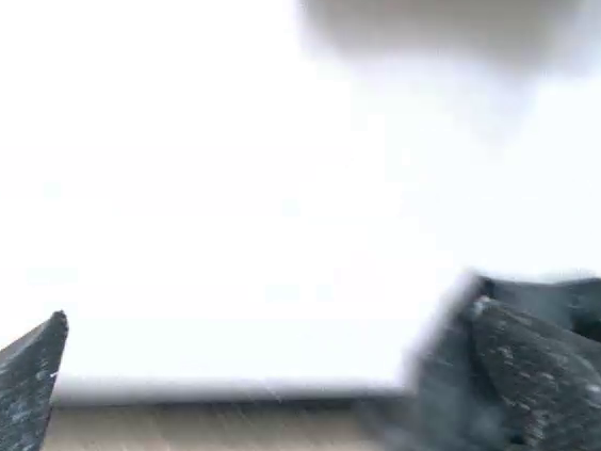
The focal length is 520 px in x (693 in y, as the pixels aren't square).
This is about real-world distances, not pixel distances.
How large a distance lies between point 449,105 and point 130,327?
0.356m

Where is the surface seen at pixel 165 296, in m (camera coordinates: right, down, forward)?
(-0.140, 0.056, 0.525)

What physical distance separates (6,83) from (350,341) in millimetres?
394

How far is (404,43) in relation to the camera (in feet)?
1.607

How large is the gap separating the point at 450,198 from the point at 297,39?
0.198m

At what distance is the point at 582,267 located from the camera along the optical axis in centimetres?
60.2

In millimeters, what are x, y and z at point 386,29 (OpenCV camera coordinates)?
(73, -129, 484)

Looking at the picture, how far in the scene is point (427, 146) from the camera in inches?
20.64

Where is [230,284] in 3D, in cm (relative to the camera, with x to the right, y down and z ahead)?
(-7.3, 4.6, 53.2)

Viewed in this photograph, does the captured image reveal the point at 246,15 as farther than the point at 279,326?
No

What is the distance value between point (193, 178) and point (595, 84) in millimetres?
384

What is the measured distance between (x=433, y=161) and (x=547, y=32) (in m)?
0.126

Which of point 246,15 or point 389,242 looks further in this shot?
point 389,242

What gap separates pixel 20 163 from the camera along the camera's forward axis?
0.458 meters

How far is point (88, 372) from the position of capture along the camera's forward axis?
53.5 cm

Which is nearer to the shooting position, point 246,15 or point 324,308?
point 246,15

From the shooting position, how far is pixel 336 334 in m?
0.574

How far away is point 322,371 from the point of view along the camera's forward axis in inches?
23.06

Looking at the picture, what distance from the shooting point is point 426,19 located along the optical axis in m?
0.487

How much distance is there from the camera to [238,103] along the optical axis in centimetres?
47.9

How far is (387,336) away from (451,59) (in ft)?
0.736
